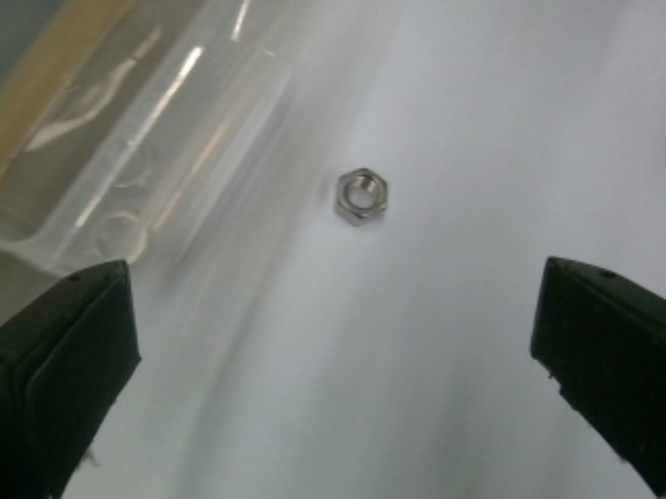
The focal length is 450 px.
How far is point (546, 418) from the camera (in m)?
0.19
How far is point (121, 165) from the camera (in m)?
0.20
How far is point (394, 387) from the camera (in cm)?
18.7
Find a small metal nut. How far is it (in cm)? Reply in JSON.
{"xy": [361, 190], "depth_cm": 20.0}
